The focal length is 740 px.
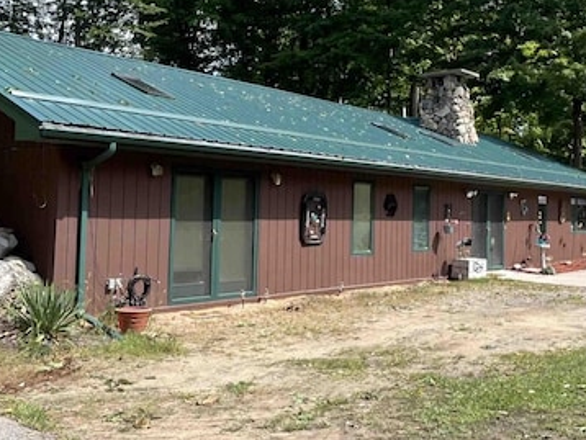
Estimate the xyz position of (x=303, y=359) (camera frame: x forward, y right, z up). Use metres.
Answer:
(7.19, 0.11, -1.32)

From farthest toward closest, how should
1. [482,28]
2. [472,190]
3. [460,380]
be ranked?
[482,28]
[472,190]
[460,380]

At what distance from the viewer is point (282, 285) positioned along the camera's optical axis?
10918 mm

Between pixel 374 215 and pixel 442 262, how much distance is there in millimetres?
2616

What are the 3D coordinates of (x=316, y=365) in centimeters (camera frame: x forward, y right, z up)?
(686, 22, -132)

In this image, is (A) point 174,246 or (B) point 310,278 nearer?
(A) point 174,246

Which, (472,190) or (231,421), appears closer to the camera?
(231,421)

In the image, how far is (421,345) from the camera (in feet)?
25.8

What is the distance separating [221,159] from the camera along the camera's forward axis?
9.75 metres

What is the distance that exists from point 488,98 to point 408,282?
13.4m

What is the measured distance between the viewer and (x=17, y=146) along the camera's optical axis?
876cm

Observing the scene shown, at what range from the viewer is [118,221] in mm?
8768

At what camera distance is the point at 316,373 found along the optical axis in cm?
653

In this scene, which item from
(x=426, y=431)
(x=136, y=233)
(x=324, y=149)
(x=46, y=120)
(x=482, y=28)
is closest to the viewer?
(x=426, y=431)

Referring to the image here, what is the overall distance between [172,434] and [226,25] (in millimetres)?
23912

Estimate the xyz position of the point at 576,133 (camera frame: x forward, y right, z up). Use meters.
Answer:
(23.96, 9.47, 2.88)

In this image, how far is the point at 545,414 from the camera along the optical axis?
5037mm

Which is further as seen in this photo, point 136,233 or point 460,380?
point 136,233

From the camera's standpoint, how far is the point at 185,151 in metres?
8.97

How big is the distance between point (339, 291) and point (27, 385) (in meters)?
6.67

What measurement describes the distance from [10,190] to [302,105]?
669 centimetres

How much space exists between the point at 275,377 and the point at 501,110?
20869 millimetres

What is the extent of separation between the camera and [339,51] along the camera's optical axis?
25.3 metres
